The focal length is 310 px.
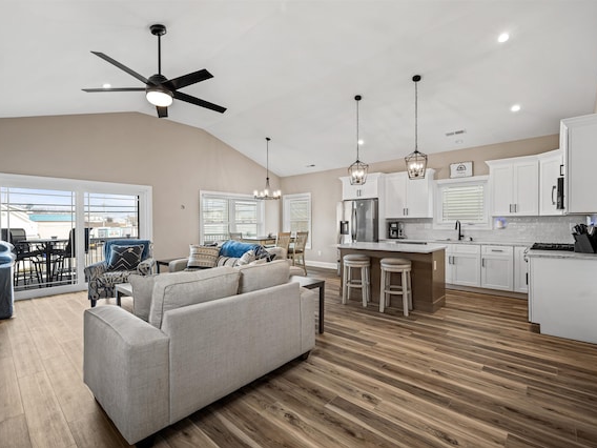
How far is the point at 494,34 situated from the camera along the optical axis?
138 inches

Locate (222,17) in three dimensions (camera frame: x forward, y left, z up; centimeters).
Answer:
(314, 78, 211)

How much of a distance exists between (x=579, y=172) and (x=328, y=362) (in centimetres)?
312

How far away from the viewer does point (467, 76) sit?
14.0ft

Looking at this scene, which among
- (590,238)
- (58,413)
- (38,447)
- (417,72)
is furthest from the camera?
(417,72)

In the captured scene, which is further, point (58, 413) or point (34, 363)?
point (34, 363)

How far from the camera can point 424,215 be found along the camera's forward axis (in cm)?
625

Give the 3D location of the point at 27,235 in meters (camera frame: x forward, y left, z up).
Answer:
(4.92, 4.42, -0.18)

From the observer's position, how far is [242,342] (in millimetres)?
2135

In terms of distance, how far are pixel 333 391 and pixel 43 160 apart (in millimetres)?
5718

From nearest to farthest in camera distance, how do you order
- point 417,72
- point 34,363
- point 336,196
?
point 34,363
point 417,72
point 336,196

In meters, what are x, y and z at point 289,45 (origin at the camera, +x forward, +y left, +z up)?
(3.81, 0.12, 2.19)

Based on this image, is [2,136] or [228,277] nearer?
[228,277]

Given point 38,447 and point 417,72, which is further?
point 417,72

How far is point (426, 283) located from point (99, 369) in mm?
3861

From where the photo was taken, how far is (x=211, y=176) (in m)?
7.51

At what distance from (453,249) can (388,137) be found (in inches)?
96.8

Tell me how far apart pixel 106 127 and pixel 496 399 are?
6.75m

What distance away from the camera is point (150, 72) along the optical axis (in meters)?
4.07

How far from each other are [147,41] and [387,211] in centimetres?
522

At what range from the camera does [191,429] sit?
1853mm

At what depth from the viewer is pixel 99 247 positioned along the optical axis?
5699 mm

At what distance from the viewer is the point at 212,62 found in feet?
13.6
